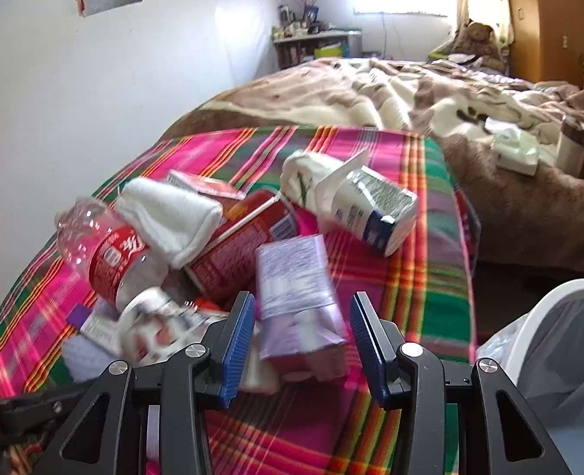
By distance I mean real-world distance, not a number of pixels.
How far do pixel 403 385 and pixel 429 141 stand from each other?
1.174 ft

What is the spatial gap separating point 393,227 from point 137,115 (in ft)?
4.795

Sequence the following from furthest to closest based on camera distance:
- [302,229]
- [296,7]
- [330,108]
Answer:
1. [296,7]
2. [330,108]
3. [302,229]

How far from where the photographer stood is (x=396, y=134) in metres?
0.346

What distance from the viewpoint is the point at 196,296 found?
0.540 feet

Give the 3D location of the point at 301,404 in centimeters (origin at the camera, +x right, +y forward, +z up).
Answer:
(0.5, 12.7, -9.1)

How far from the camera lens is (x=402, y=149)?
12.28 inches

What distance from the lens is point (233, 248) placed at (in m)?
0.168

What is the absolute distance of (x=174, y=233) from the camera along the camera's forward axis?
15.6 cm

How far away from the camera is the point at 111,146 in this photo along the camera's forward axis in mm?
1061

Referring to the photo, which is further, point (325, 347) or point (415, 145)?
point (415, 145)

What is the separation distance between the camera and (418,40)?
67.35 inches

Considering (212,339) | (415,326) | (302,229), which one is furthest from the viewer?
(302,229)

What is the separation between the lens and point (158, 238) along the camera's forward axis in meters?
0.156

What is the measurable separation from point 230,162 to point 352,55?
84.74 inches

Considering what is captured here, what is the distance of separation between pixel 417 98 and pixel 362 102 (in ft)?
0.613

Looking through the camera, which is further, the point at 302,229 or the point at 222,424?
the point at 302,229

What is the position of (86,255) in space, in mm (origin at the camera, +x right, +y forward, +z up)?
(-145, 148, -13)

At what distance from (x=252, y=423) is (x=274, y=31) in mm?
2616

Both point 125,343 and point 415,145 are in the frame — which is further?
point 415,145

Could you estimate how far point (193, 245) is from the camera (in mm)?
151

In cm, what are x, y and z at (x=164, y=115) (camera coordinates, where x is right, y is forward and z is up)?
(-73.1, 129.3, 68.8)

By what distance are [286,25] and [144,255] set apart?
2.652 metres
